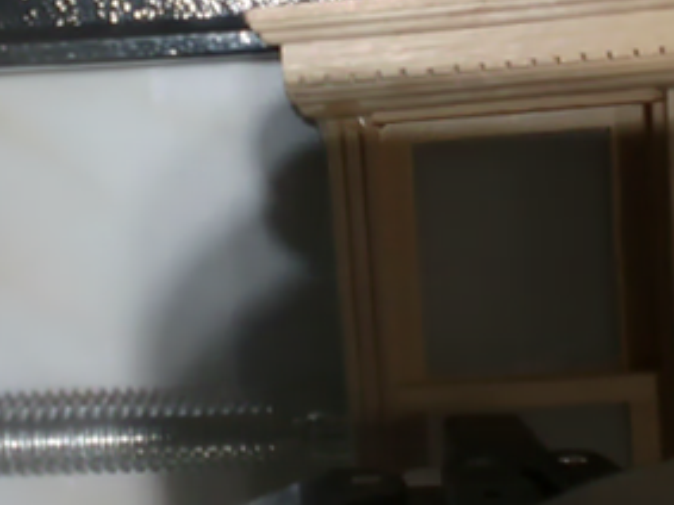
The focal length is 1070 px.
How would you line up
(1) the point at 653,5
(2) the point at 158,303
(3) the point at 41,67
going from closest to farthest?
(1) the point at 653,5
(3) the point at 41,67
(2) the point at 158,303

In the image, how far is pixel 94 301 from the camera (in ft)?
0.771

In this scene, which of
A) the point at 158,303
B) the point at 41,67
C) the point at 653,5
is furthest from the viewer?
the point at 158,303

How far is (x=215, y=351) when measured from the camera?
238mm

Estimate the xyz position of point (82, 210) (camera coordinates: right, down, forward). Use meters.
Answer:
(-0.055, -0.009, 0.230)

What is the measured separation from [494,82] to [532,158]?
0.025 m

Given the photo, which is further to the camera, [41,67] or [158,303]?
[158,303]

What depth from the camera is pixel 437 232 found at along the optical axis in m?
0.219

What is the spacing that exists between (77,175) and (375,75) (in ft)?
0.237

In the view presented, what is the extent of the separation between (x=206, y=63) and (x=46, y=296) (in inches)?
2.45

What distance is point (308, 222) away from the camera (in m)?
0.232

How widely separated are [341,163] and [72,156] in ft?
0.200

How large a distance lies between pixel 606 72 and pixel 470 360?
0.064m

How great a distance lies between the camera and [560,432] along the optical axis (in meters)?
0.223

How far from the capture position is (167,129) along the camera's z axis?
22.6cm

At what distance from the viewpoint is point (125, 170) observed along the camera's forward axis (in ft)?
0.749

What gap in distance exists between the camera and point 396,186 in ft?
0.702

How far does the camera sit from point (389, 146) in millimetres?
211

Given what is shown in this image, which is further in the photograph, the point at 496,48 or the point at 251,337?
the point at 251,337

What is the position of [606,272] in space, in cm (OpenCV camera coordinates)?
(5.5, 0.4, 22.1)

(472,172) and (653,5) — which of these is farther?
(472,172)

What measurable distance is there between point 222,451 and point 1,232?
2.64 inches

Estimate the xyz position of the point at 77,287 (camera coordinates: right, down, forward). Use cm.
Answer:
(-5.7, 0.8, 23.4)
